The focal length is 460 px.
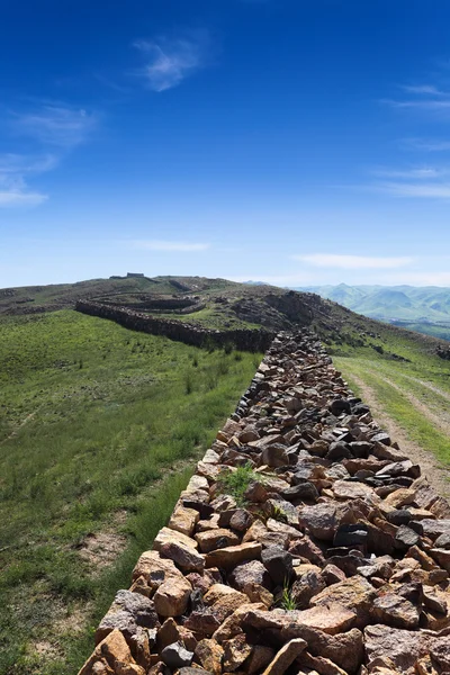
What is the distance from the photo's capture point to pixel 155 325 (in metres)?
35.2

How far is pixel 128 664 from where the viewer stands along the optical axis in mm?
3205

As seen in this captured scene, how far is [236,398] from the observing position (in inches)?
589

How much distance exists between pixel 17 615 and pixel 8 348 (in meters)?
29.3

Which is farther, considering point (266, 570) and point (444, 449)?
point (444, 449)

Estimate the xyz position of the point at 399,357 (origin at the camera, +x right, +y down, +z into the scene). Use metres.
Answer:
(19.05, 2.14, 50.22)

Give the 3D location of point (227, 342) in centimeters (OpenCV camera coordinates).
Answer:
(17, 31, 2834)

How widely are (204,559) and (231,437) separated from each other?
3985 millimetres

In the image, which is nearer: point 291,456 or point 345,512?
point 345,512

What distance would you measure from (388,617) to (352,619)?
0.96ft

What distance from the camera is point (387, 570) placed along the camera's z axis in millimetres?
4191

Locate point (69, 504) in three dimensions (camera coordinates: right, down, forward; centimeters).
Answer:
(-297, 318, 879)

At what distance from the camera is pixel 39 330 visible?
37844 mm

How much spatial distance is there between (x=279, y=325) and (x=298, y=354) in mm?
31811

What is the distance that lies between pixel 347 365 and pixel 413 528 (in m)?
23.1

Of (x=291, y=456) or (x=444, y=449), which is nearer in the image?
(x=291, y=456)

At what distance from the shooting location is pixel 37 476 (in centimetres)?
1096

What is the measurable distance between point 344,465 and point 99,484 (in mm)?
5042

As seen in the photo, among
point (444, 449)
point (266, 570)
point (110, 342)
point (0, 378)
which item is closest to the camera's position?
point (266, 570)

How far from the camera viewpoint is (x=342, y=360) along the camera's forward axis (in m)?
30.7

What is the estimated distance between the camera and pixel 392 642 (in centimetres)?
330

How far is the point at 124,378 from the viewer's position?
22203 mm

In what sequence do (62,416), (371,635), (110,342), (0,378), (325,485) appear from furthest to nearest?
(110,342)
(0,378)
(62,416)
(325,485)
(371,635)
